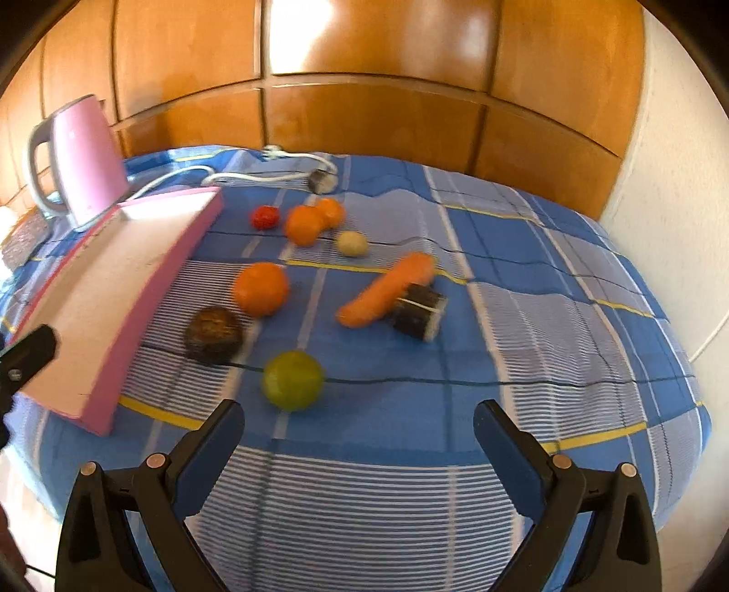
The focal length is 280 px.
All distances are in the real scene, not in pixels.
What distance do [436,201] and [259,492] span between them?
0.37m

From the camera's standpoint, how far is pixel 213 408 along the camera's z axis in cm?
14.2

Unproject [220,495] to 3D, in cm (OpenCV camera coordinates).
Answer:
(-7.2, 9.2, 11.0)

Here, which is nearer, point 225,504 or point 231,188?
point 225,504

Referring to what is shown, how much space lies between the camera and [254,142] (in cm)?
42.8

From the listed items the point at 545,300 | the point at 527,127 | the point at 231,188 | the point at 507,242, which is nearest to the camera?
the point at 545,300

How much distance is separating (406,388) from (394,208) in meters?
0.23

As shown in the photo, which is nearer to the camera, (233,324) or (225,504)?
(225,504)

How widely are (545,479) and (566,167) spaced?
626mm

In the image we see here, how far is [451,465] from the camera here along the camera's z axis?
0.13 meters

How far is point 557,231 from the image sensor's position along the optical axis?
34.1 cm

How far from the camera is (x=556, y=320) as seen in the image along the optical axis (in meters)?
0.21

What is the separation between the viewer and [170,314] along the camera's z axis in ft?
0.62

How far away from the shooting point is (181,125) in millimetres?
377

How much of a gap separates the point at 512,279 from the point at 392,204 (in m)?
0.16

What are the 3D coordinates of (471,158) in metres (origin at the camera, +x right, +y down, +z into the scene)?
(0.213, -0.299, 0.435)

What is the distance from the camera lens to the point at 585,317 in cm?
22.2
